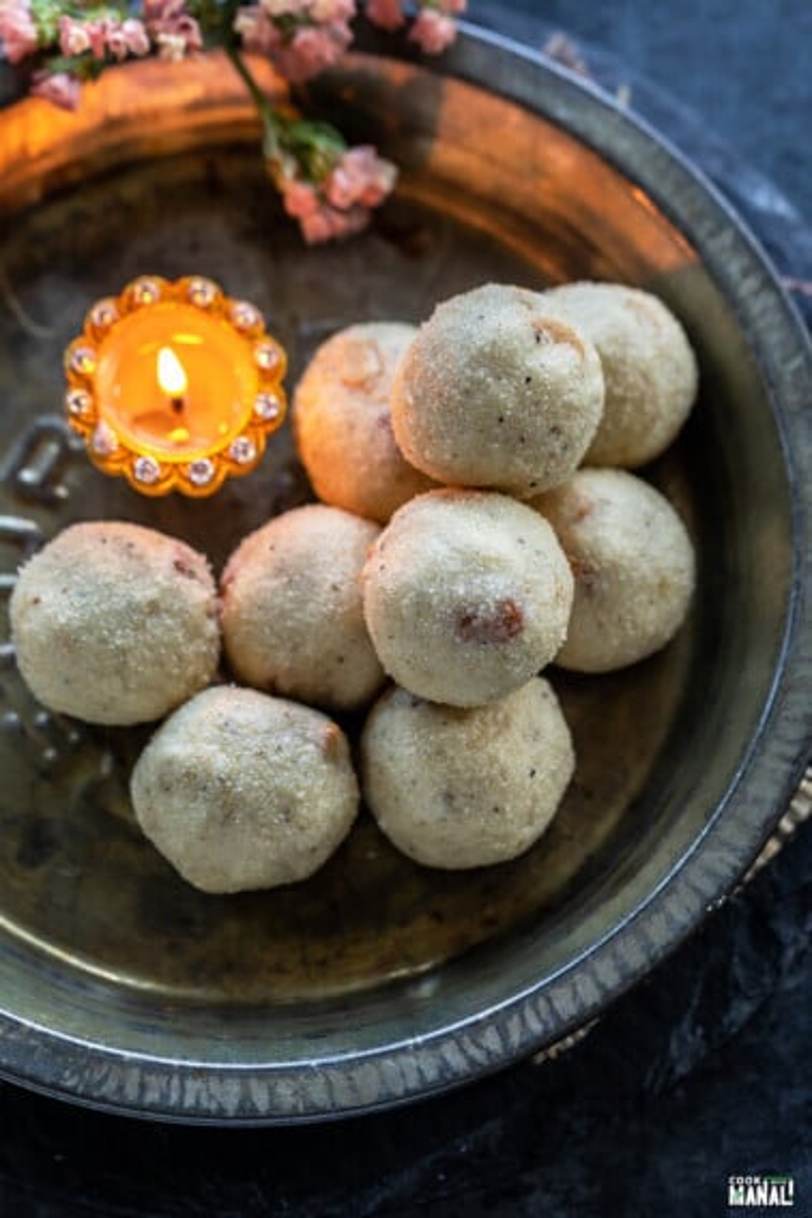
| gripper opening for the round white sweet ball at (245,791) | 4 centimeters. |
